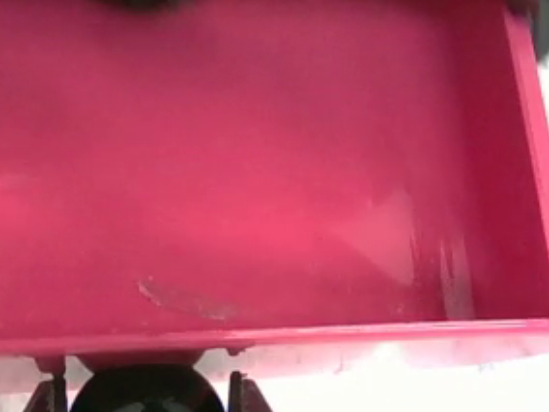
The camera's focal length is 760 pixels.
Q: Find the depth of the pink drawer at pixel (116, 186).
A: 16.9 centimeters.
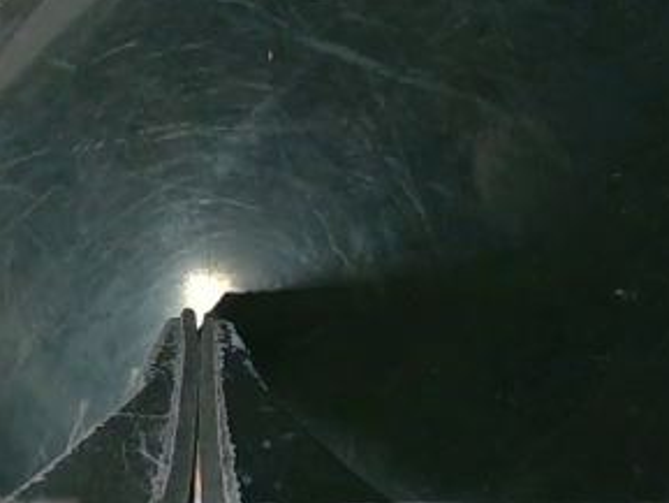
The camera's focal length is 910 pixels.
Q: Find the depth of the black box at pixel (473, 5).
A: 13.3 centimeters.
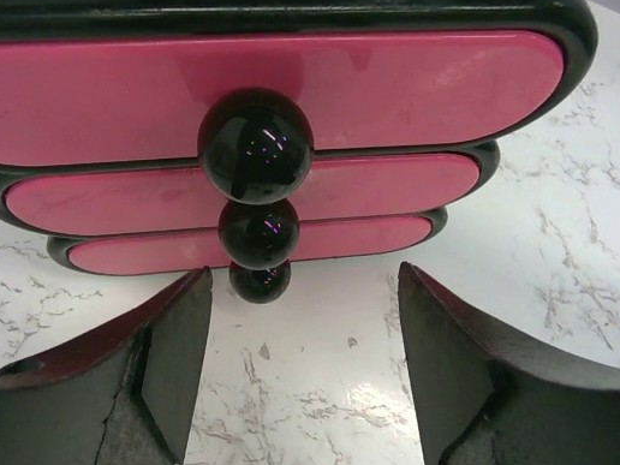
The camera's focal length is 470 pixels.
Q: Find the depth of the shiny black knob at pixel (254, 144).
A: 11.7 centimeters.
